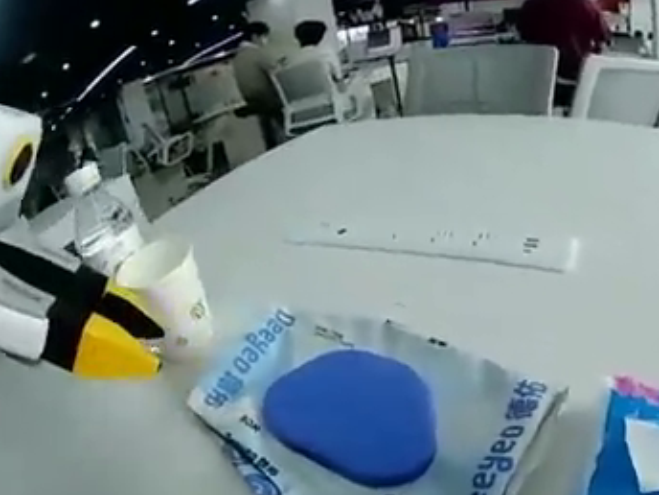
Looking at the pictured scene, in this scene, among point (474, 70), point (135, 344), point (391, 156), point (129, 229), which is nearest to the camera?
point (135, 344)

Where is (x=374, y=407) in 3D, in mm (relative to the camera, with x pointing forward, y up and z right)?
(210, -88, 23)

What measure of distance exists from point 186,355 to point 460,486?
0.249 m

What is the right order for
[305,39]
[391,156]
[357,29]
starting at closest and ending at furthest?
[391,156]
[305,39]
[357,29]

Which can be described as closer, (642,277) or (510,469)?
(510,469)

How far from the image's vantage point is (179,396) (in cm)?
29.5

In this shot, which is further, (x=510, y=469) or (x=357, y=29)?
(x=357, y=29)

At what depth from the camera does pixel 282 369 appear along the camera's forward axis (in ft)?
0.868

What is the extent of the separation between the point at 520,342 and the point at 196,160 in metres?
4.830

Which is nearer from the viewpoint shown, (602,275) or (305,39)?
(602,275)

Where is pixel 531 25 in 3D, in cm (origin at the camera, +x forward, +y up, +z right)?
(222.4, 158.9, 122.7)

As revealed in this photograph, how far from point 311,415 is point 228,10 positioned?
573.4 cm

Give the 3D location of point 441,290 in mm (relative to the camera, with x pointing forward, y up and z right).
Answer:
(315, -34, 90)

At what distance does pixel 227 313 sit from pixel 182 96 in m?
5.276

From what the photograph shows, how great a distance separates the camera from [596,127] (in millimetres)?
657

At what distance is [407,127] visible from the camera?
34.86 inches

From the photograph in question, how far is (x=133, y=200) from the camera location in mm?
2132

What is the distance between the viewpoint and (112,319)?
0.234 meters

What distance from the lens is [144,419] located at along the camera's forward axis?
0.926 feet

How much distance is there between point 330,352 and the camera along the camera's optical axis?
0.261m

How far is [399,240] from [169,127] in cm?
525.9

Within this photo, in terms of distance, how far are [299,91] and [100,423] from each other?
3.198 metres

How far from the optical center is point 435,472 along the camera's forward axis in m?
0.166
